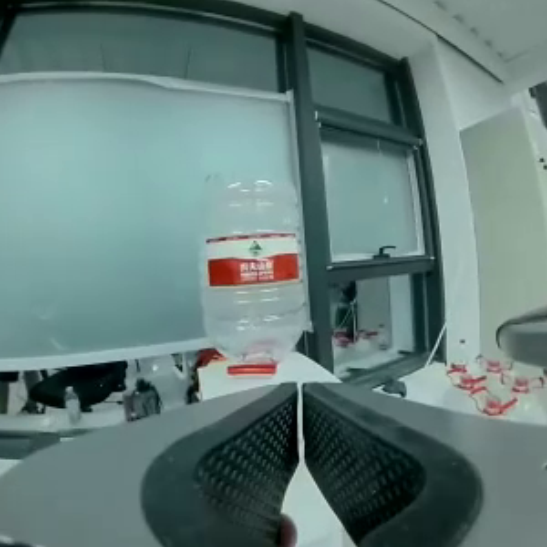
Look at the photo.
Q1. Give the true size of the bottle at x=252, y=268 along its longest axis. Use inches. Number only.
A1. 15.7

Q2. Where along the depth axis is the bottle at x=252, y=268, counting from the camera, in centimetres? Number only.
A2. 53.2

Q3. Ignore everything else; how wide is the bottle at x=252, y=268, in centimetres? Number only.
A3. 20.6

